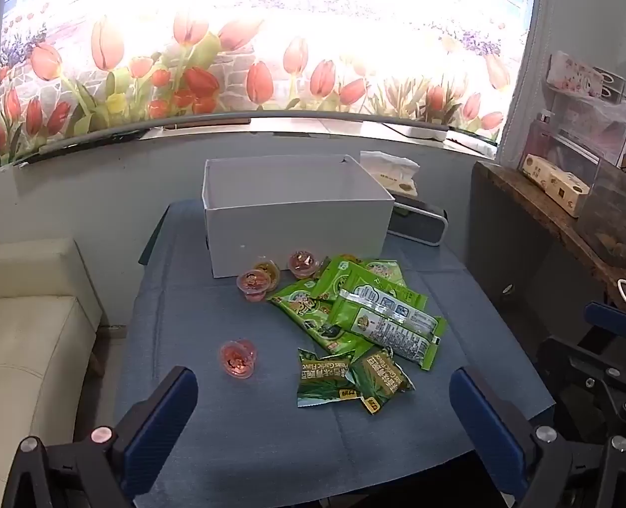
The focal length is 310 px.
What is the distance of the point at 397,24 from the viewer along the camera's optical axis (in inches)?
22.38

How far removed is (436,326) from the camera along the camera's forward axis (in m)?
0.39

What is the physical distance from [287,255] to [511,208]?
0.94 metres

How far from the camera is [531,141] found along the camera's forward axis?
0.78 m

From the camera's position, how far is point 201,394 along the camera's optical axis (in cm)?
30.4

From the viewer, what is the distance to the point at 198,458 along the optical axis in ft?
0.80

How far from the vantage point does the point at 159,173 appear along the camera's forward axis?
69.5 cm

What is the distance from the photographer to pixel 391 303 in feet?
1.27

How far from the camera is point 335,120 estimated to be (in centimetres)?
86.4

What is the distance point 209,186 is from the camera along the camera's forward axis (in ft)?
1.86

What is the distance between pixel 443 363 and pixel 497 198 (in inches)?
32.23

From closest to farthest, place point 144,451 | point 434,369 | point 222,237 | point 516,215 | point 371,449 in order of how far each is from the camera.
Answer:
point 144,451 < point 371,449 < point 434,369 < point 222,237 < point 516,215

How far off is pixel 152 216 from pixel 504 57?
112.3 centimetres

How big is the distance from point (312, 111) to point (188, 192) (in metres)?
0.37

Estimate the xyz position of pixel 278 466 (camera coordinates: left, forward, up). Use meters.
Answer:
(0.037, 0.250, -0.209)

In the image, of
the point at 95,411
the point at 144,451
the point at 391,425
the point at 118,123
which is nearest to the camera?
the point at 144,451

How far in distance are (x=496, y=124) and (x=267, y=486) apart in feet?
3.45

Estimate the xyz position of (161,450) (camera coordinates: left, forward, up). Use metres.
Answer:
(0.048, 0.073, -0.060)

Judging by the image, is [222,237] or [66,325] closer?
[222,237]

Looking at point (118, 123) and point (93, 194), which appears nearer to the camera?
point (118, 123)

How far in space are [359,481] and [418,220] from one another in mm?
475

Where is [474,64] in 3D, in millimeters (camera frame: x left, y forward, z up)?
(-445, 662, 554)

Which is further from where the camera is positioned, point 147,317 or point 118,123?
point 118,123
